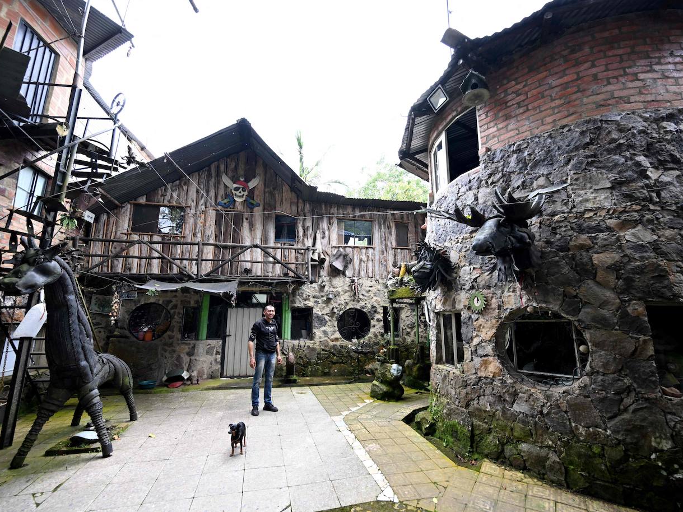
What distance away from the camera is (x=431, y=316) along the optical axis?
19.5ft

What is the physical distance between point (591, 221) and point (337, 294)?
23.7 ft

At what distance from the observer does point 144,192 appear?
928cm

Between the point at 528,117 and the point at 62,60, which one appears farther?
the point at 62,60

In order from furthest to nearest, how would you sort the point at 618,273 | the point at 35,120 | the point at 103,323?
the point at 103,323, the point at 35,120, the point at 618,273

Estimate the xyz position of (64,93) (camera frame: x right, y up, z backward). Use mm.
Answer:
(-6816, 3985, -7031)

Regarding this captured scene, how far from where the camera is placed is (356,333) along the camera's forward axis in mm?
10014

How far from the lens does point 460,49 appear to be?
4.64 metres

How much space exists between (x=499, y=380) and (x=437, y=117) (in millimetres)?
4975

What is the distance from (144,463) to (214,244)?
5609 millimetres

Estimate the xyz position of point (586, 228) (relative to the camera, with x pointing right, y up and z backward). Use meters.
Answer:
(3.11, 0.35, -3.80)

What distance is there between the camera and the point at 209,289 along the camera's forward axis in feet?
23.8

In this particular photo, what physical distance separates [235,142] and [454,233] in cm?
798

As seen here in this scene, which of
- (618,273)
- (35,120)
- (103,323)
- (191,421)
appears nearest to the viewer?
(618,273)

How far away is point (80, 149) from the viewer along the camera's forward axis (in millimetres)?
6910

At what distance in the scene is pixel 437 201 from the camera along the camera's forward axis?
19.8 feet

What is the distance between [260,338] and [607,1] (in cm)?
721

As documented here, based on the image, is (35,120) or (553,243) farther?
(35,120)

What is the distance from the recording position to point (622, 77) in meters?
4.01

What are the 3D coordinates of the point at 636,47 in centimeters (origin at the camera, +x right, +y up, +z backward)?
(398, 282, -405)

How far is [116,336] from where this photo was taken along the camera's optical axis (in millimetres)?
8191

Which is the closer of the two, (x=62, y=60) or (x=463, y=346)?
(x=463, y=346)

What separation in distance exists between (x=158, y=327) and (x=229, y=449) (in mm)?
6071
